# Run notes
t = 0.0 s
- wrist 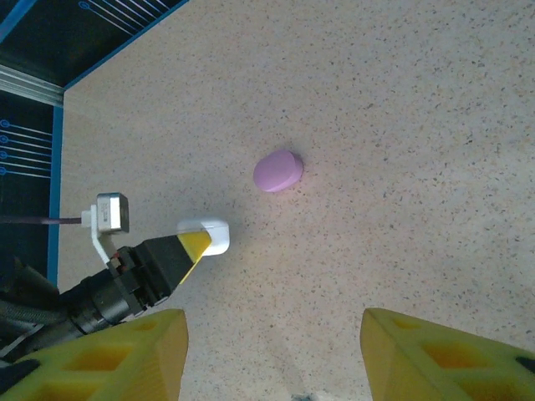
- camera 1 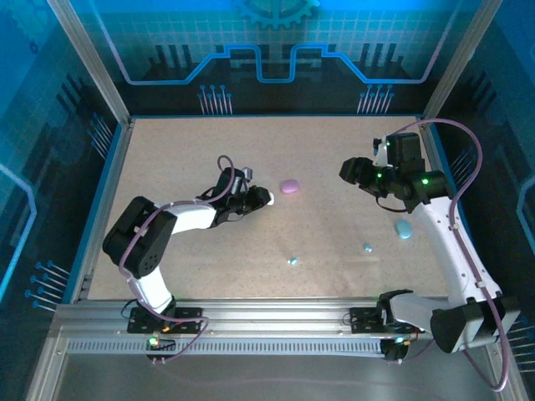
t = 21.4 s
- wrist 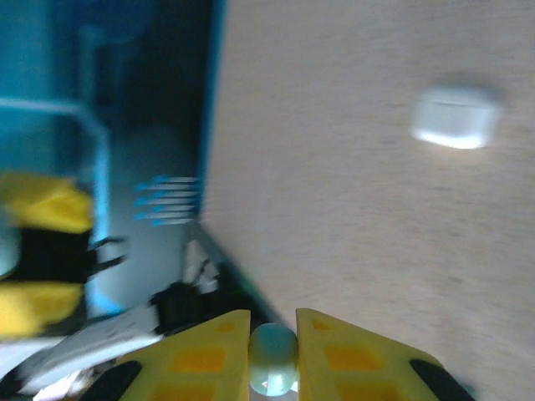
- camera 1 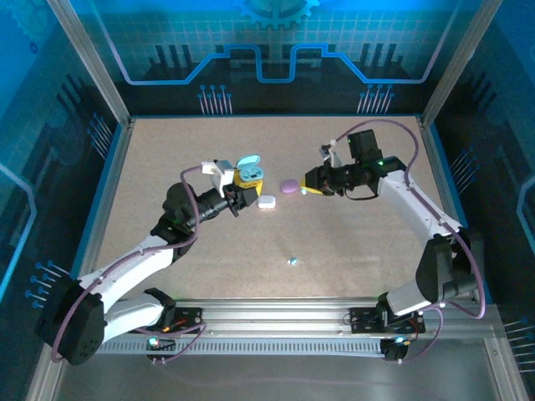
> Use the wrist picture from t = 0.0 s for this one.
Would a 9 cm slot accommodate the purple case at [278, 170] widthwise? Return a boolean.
True
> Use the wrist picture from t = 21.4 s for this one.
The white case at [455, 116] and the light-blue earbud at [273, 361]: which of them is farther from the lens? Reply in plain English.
Comparing the white case at [455, 116] with the light-blue earbud at [273, 361], the object at greater depth is the white case.
